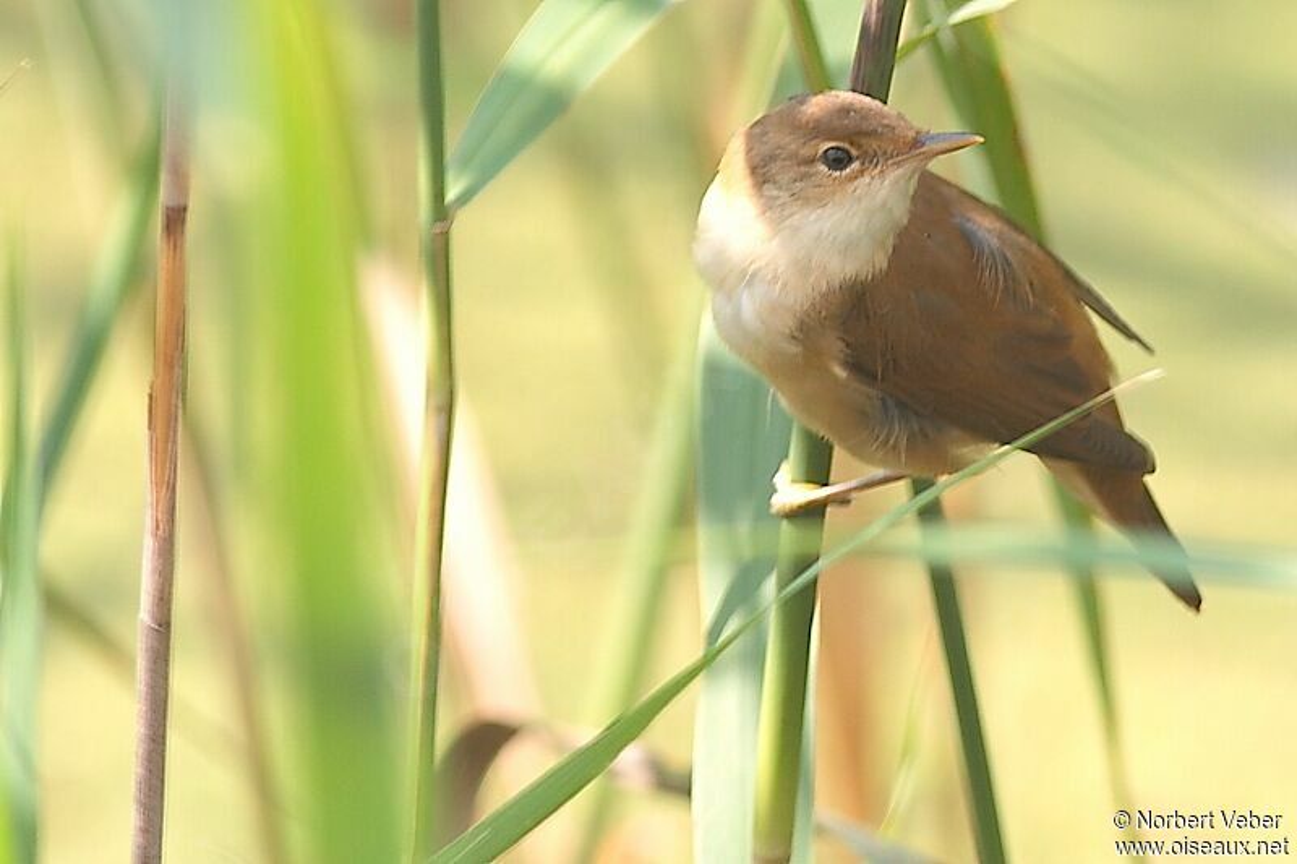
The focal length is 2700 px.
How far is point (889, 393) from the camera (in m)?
0.50
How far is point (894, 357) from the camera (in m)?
0.49
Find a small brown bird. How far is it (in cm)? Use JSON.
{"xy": [908, 310], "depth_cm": 49.3}
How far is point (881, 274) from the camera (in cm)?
48.8
